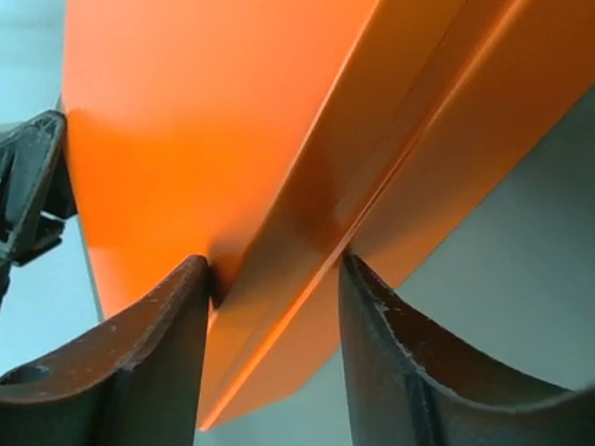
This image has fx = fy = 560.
distant one of the spot at 397,344, the spot at 572,54: spot at 572,54
proximity winner the spot at 210,325 vs the spot at 296,151: spot at 296,151
closer to viewer the spot at 391,322 vs the spot at 167,200: spot at 391,322
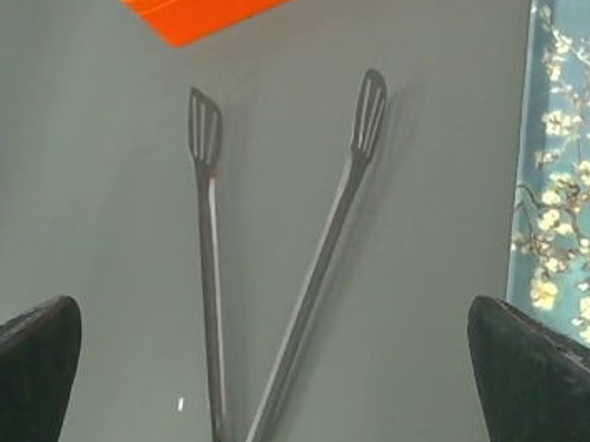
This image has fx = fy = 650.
distant one of the spot at 331,35, the spot at 82,100: spot at 82,100
proximity winner the spot at 521,138 vs the spot at 497,346: spot at 497,346
closer to viewer the spot at 65,40 vs the spot at 471,412: spot at 471,412
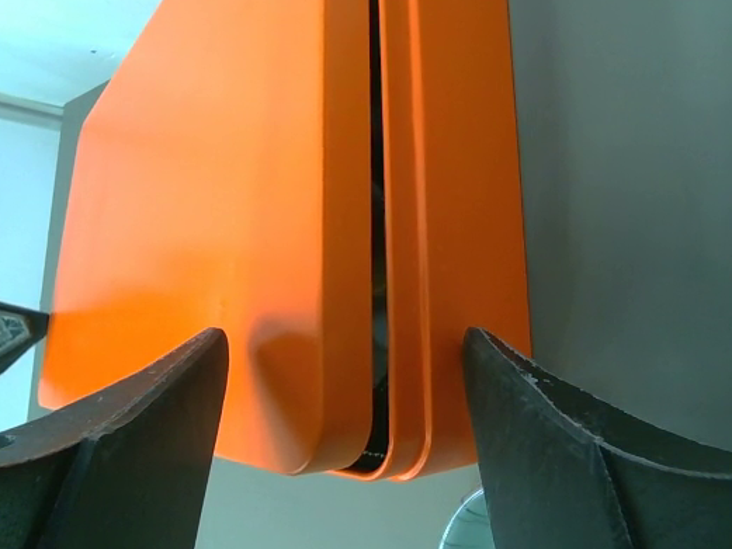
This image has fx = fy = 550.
distant one of the spot at 4,280, the spot at 550,486: spot at 4,280
proximity winner the spot at 589,121 vs the spot at 422,448: spot at 422,448
closer to viewer the spot at 361,106 vs the spot at 472,11: spot at 361,106
